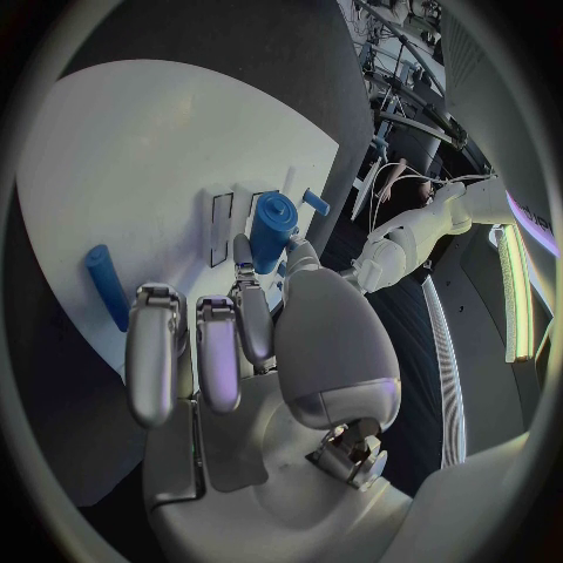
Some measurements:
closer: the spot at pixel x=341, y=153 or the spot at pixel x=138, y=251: The spot at pixel x=138, y=251
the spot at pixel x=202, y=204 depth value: 10.6 cm
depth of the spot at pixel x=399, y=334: 121.8 cm
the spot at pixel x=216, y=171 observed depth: 10.1 cm
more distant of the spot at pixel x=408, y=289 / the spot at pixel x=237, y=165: The spot at pixel x=408, y=289
